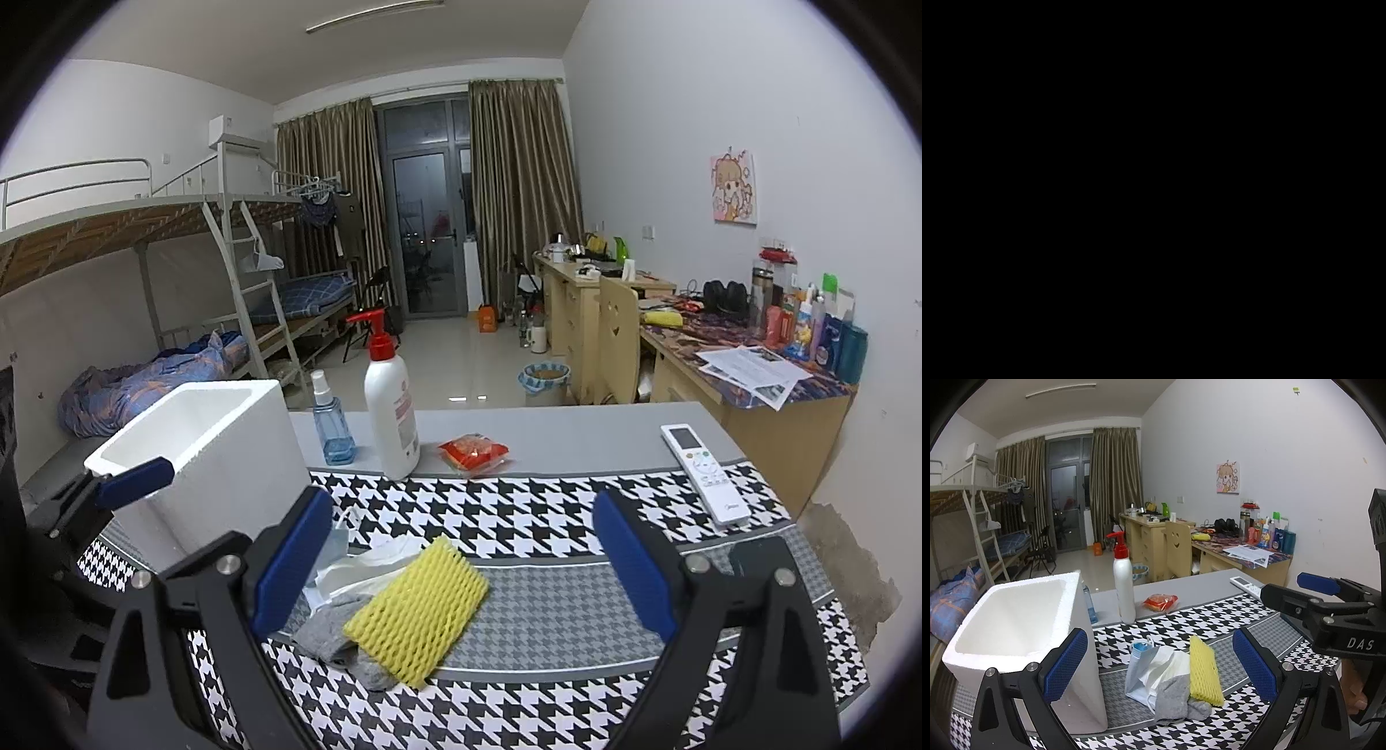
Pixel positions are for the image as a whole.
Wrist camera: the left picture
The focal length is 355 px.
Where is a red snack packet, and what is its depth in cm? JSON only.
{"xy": [474, 453], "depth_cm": 41.2}
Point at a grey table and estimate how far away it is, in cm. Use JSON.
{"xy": [577, 433], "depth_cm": 47.3}
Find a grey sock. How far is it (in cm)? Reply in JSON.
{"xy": [340, 635], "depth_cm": 20.1}
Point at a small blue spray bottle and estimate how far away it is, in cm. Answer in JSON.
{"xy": [332, 421], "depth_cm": 42.8}
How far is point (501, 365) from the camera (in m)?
2.643
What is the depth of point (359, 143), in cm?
303.1
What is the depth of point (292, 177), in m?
3.165
